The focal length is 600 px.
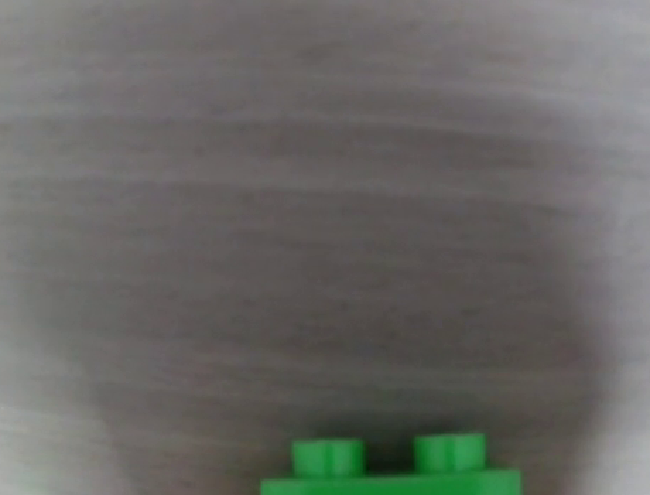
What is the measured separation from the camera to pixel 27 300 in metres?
0.068

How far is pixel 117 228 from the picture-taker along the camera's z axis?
63 millimetres

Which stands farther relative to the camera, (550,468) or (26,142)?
(550,468)

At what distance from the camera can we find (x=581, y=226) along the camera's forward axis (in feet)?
0.197

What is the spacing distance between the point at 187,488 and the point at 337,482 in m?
0.031

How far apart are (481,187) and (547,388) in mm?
30

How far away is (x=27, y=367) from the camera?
0.243 ft

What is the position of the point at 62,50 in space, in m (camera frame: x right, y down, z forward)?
(-0.027, -0.020, 0.053)

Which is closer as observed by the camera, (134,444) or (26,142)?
(26,142)

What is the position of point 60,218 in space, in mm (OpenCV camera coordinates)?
(-30, -3, 63)

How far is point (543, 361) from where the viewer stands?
0.227ft

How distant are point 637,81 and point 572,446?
52 millimetres

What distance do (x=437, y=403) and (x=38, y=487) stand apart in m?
0.071

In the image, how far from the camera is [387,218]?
61mm

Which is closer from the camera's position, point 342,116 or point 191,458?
point 342,116

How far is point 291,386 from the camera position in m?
0.072

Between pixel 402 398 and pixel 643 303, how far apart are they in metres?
0.032

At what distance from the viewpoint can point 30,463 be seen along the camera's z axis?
85mm

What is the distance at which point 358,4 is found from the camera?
0.051 meters

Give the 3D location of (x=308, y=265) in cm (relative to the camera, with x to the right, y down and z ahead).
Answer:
(-0.2, 0.2, 6.4)
